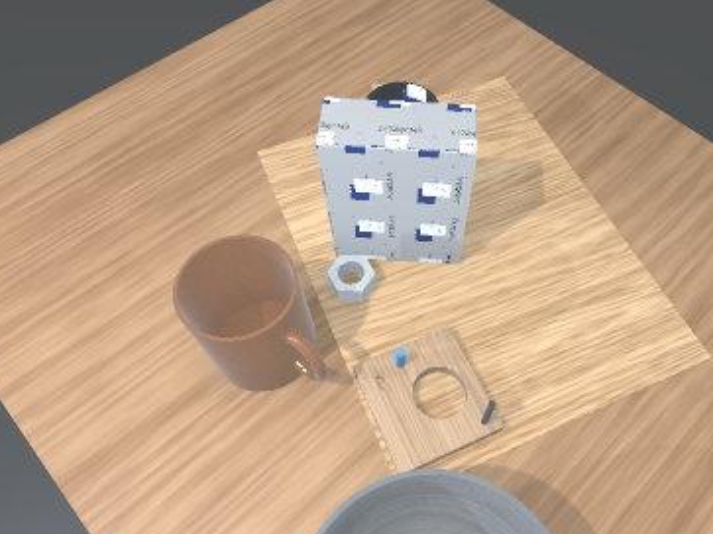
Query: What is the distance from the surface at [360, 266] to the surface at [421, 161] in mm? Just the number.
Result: 134
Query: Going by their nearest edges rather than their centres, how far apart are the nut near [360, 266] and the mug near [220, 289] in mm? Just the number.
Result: 31
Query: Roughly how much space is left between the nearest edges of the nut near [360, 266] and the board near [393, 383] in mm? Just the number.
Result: 60
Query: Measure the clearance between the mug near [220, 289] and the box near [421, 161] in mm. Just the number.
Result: 63
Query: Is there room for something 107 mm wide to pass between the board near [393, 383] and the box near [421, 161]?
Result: no
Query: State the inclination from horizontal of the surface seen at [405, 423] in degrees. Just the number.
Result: 0
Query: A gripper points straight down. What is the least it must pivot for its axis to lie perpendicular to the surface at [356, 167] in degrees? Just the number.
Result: 90
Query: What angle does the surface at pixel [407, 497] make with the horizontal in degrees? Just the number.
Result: 67
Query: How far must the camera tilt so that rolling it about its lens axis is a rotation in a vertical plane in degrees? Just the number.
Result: 58
